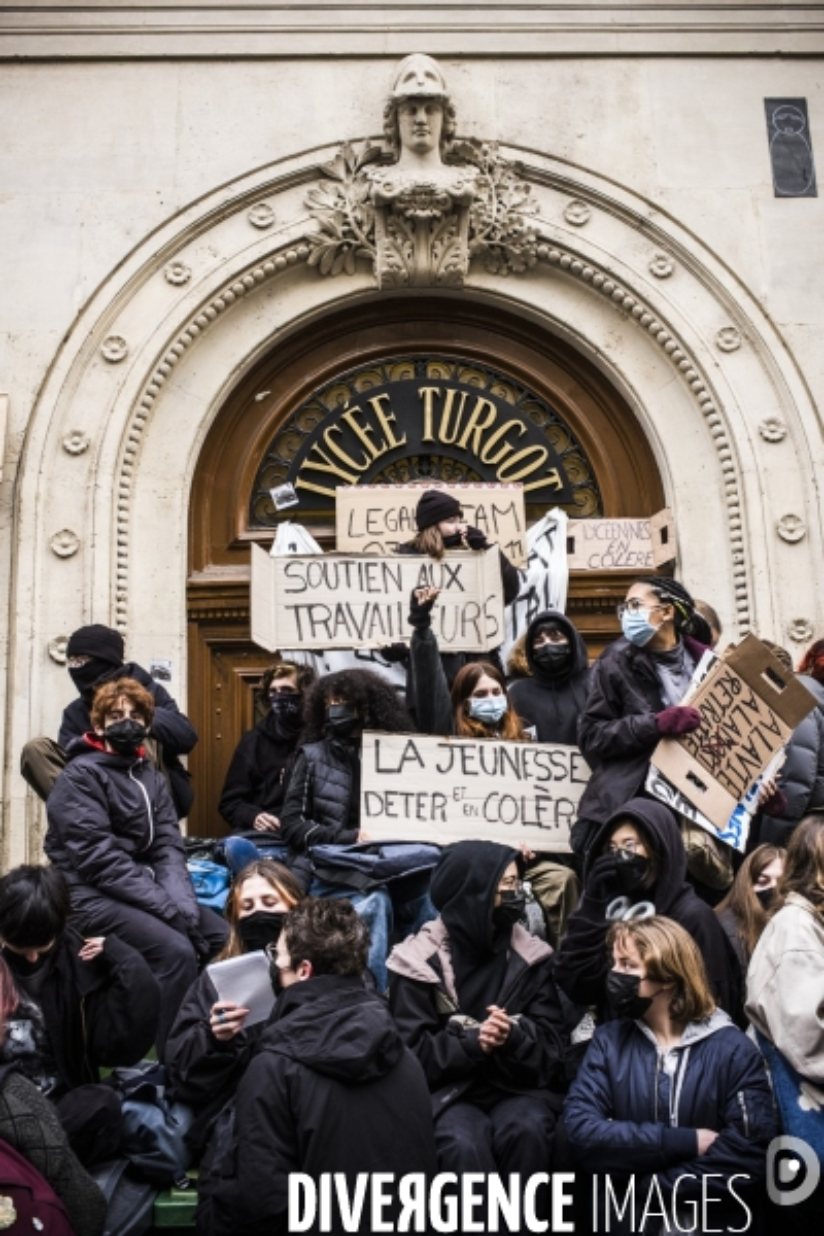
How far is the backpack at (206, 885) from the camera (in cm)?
750.8
